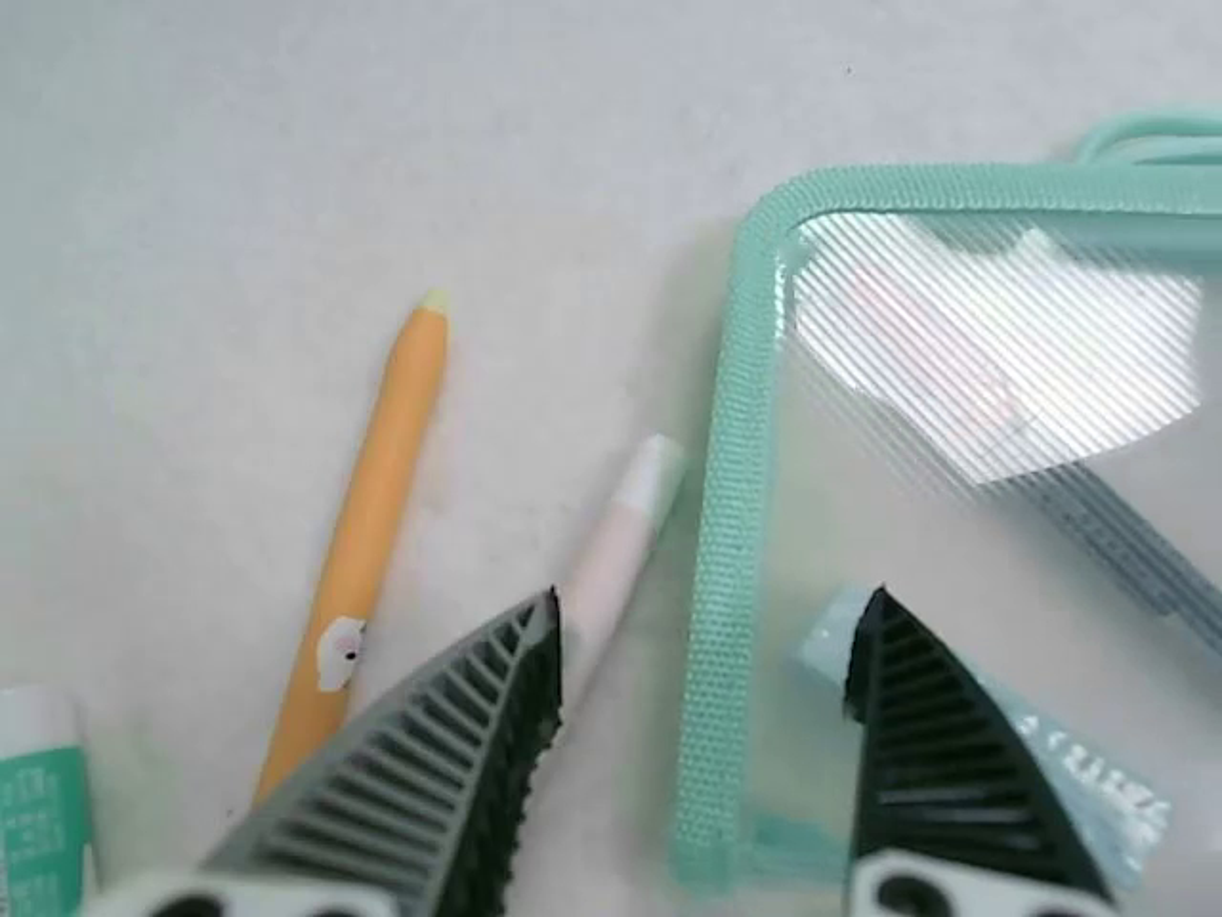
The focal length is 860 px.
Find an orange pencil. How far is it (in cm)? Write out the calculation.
Position in the image: (312, 711)
Edge pixels: (332, 542), (389, 559)
Apparent size = √((389 - 332)² + (559 - 542)²) = 59 px
Real size ≈ 1.1 cm
Depth = focal length · real size / apparent size = 860 · 1.1 / 59 = 16.0 cm
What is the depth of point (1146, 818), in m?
0.134
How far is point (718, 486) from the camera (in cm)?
15.3
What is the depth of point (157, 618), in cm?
18.3
